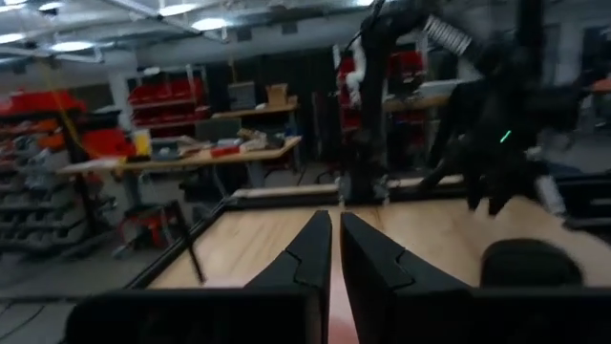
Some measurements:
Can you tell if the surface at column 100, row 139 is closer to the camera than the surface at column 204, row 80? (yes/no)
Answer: yes
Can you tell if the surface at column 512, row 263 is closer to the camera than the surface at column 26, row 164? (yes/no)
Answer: yes
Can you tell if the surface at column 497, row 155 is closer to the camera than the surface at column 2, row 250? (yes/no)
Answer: yes
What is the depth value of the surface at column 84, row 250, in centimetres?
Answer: 305
